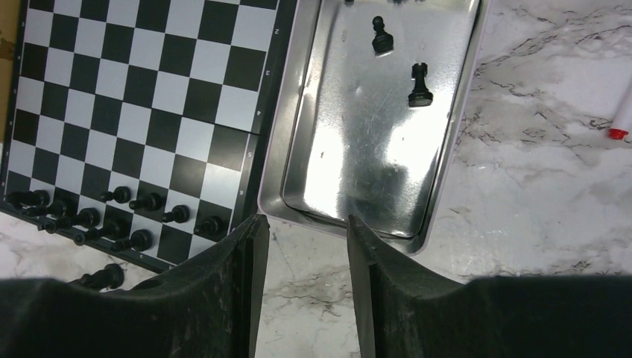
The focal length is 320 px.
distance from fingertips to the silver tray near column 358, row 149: 11.6 cm.
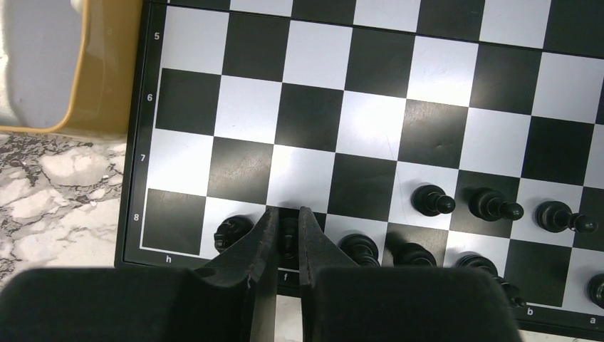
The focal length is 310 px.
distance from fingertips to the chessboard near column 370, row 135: 5.6 cm.
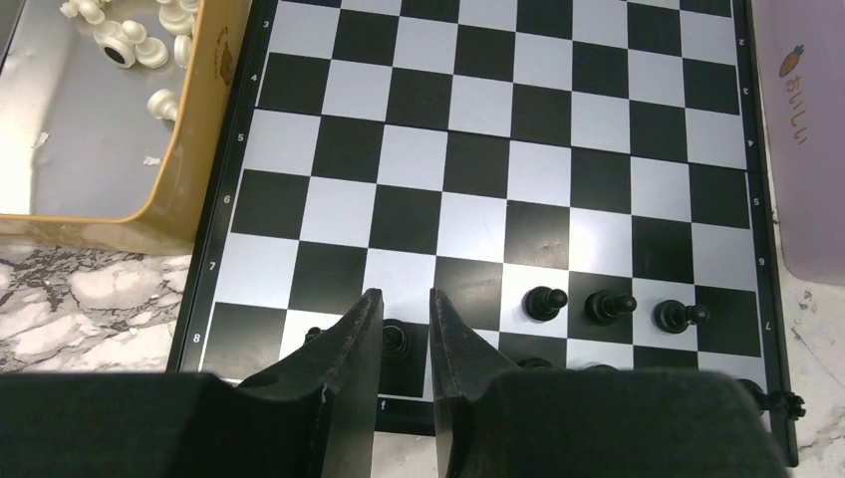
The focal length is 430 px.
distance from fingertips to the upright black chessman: 4.6 cm.
